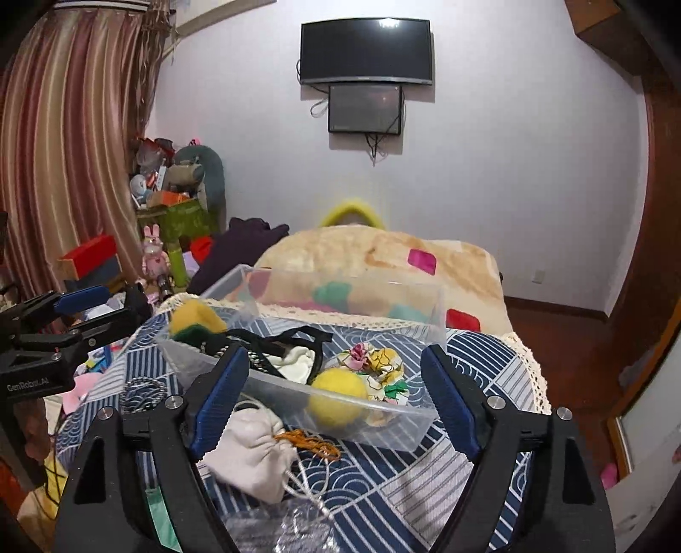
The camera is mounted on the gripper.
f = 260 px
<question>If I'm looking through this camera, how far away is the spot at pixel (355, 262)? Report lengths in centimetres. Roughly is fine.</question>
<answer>69 cm.</answer>
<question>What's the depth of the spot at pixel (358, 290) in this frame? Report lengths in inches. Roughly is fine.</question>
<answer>12 in.</answer>
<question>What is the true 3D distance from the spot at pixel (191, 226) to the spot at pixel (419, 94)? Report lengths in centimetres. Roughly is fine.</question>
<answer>154 cm.</answer>
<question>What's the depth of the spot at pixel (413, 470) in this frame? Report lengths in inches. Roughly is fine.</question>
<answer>6 in.</answer>
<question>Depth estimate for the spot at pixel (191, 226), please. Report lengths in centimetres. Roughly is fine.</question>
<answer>145 cm.</answer>
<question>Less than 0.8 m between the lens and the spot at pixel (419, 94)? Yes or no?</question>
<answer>No.</answer>
